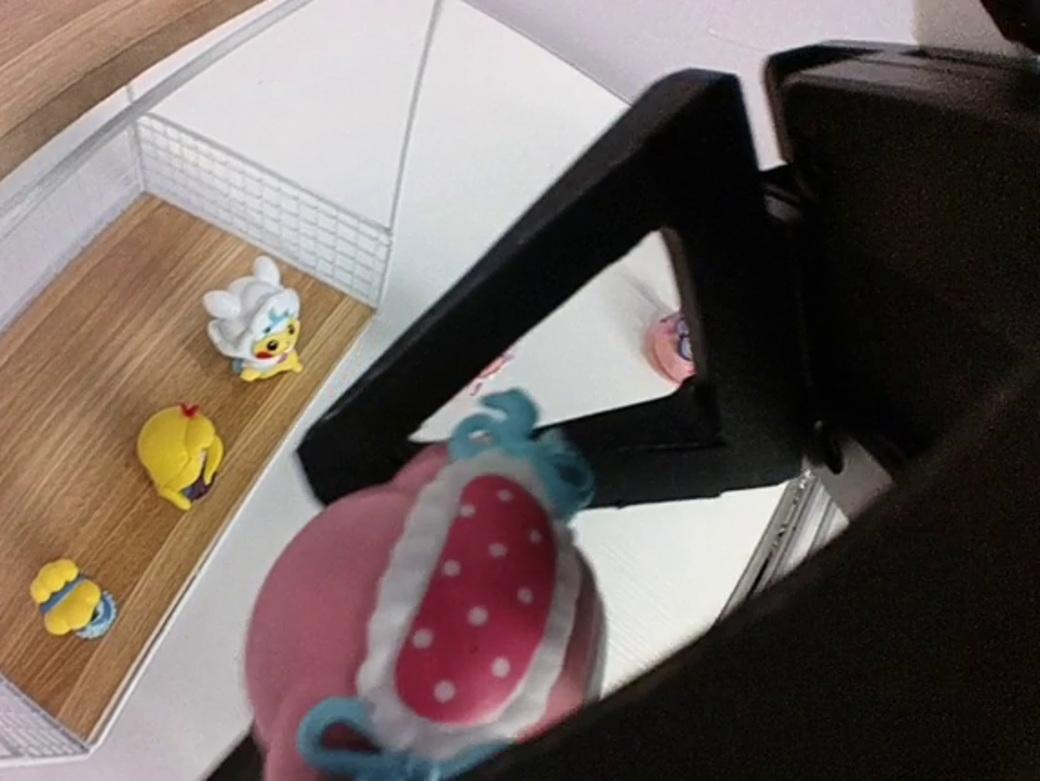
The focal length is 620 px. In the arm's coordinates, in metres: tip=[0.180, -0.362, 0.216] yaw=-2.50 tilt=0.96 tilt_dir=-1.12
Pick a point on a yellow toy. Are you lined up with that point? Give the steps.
Yellow toy: at (77, 605)
Spot straight below the gripper: (340, 727)
Offset right in the image: about -0.120 m
Offset up in the image: about 0.037 m
Image right, in the arm's axes = (cos(yaw), sin(yaw)) = (cos(-2.50), sin(-2.50)) = (-0.801, -0.598)
Image up, in the arm's axes = (-sin(yaw), cos(yaw)) = (0.598, -0.801)
Move = offset right * image right + offset up * image up = -0.120 * (-0.801, -0.598) + 0.037 * (0.598, -0.801) = (0.118, 0.042) m
New position = tip + move = (0.180, -0.362) + (0.118, 0.042) = (0.298, -0.320) m
Distance to move = sqrt(0.118^2 + 0.042^2) = 0.125 m
Lined up (within 0.02 m)? 0.125 >= 0.02, so no
